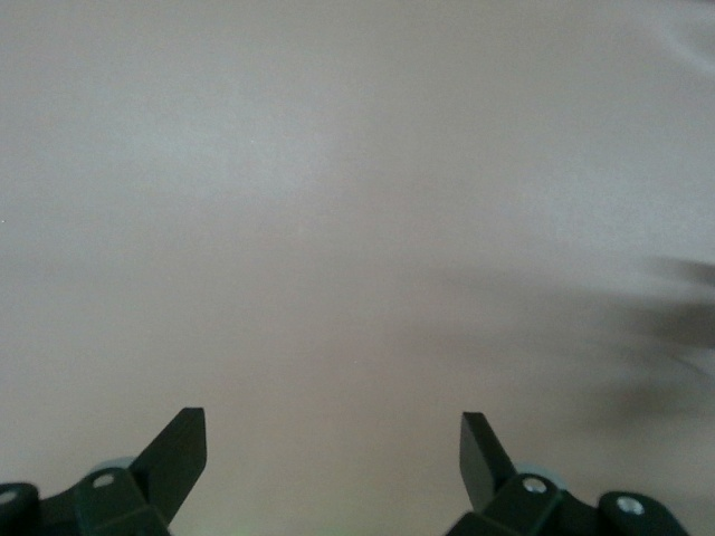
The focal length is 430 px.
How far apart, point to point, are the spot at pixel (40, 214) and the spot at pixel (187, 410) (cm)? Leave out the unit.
63

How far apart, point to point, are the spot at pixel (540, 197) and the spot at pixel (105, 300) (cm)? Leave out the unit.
65

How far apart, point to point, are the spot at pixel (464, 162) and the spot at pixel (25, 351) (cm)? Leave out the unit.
71

